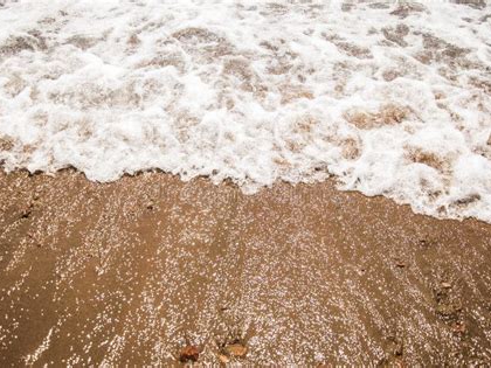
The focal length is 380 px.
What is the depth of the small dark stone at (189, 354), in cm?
250.8
